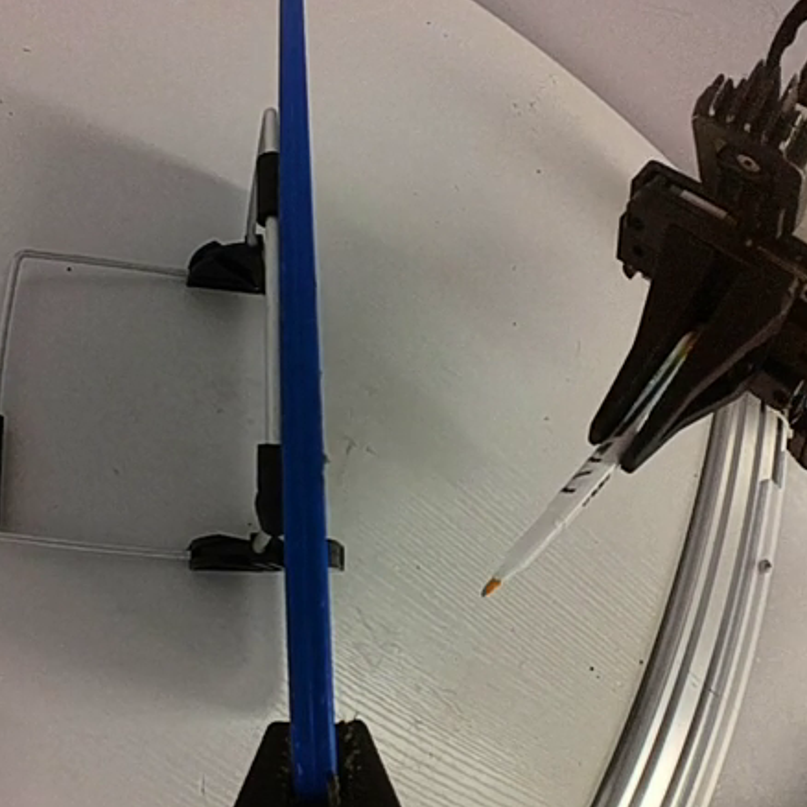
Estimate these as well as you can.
Input: Lowering the maximum range of a depth filter until one of the blue strip seen at <304, 494> or the marker seen at <599, 467> is dropped, which goes first?
Output: the marker
Input: To shift a digital zoom from framing the marker seen at <599, 467> to framing the blue strip seen at <304, 494>, which horizontal direction must the view pan in the image, right or left?
Output: left
Input: If a pan meant to centre the marker seen at <599, 467> went the right way but far too far, which edge of the view would the marker seen at <599, 467> drift toward, left or right?
Output: left
